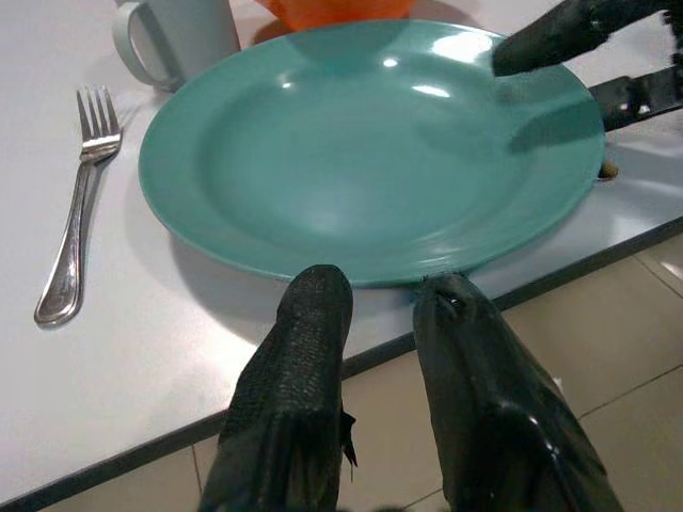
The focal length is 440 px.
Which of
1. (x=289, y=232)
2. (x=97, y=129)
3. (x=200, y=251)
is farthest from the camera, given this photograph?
(x=97, y=129)

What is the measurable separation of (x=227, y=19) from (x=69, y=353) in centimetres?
23.1

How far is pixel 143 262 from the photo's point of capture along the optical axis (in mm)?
202

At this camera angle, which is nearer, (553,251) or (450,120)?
(553,251)

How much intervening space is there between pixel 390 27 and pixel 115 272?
21.5cm

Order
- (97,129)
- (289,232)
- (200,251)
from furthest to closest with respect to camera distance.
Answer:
(97,129) > (289,232) > (200,251)

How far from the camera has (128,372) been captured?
0.548 ft

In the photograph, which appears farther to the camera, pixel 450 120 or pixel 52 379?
pixel 450 120

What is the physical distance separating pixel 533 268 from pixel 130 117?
0.262m

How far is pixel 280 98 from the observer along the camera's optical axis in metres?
0.261

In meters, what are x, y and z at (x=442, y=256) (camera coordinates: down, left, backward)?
(0.000, -0.037, -0.163)

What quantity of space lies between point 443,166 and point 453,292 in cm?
15.2

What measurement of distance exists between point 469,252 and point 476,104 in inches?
4.87

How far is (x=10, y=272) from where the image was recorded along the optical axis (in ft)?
0.683

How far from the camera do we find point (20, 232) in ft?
0.741

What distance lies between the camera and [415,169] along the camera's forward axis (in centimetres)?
22.2

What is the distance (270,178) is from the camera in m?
0.227

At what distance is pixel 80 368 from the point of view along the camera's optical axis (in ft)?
0.560

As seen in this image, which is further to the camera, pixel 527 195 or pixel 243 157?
pixel 243 157

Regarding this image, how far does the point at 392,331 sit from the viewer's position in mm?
165

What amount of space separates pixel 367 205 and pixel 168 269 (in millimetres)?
97

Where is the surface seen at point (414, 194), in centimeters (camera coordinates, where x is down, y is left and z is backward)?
(-3.0, -3.4, -21.0)

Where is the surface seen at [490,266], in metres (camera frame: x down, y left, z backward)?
(0.004, -0.061, -0.182)
